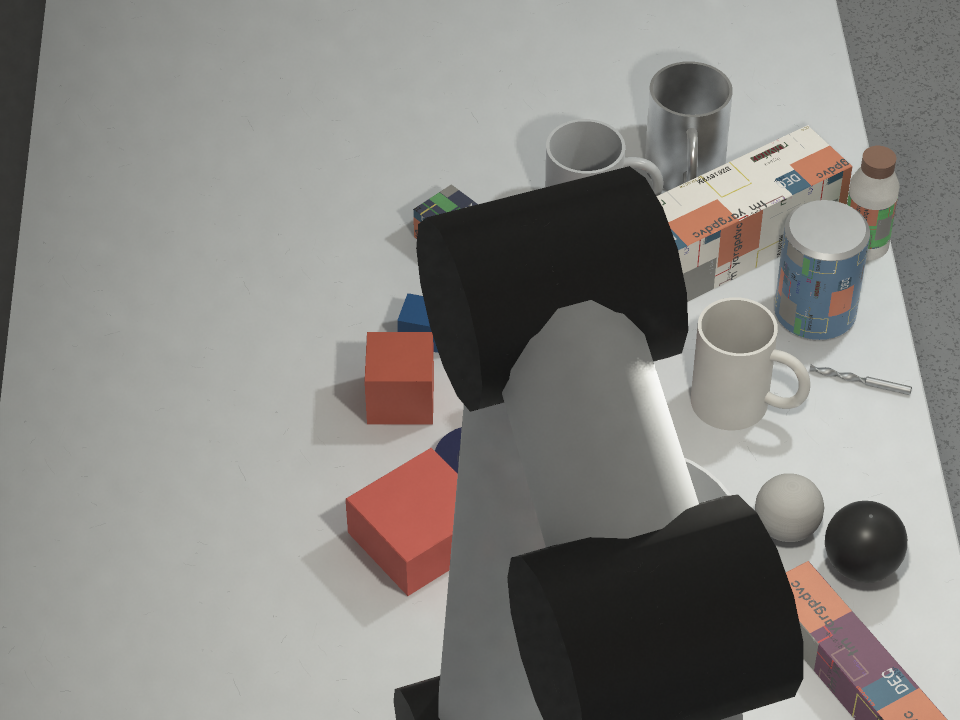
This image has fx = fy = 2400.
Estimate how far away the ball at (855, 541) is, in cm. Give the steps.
Physical size: about 6.5 cm
Edges: (825, 541), (907, 541)
Size in pixels = 907 - 825 = 82 px
Distance = focal length * physical size / size in pixels = 2400 * 6.5 / 82 = 190.2 cm
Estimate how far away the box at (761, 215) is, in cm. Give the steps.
Physical size: about 9.8 cm
Edges: (735, 160), (780, 255)
Size in pixels = sqrt((780 - 735)^2 + (255 - 160)^2) = 105 px
Distance = focal length * physical size / size in pixels = 2400 * 9.8 / 105 = 224.0 cm
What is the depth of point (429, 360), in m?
2.050
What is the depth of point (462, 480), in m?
1.407
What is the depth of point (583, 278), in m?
1.213
